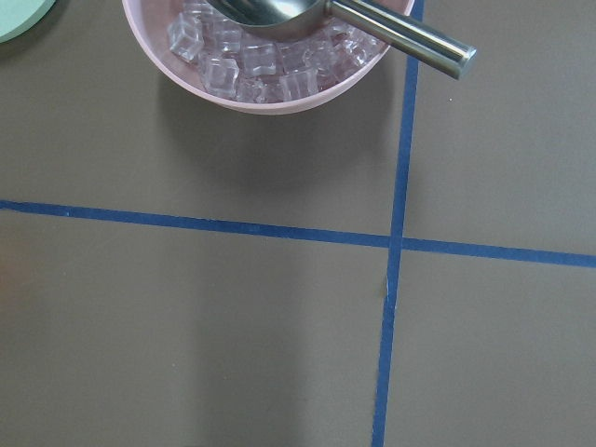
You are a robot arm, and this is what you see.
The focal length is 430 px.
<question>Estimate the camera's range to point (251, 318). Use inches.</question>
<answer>14.5 inches.</answer>
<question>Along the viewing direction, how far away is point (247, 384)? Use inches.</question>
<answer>14.4 inches.</answer>
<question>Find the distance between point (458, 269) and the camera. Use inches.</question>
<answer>14.1 inches.</answer>
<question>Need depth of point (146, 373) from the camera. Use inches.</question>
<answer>14.7 inches.</answer>
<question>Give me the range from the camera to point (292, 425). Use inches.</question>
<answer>14.3 inches.</answer>
